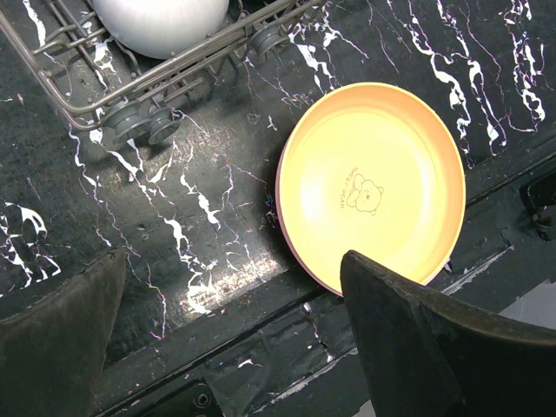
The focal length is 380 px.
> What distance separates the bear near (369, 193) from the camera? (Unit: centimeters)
37.7 cm
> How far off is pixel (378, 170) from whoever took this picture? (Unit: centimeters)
38.2 cm
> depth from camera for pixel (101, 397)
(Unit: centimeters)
29.2 cm
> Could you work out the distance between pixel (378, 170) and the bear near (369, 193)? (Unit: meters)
0.025 m
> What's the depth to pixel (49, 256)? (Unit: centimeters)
28.4 cm
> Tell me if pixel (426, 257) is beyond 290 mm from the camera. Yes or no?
yes
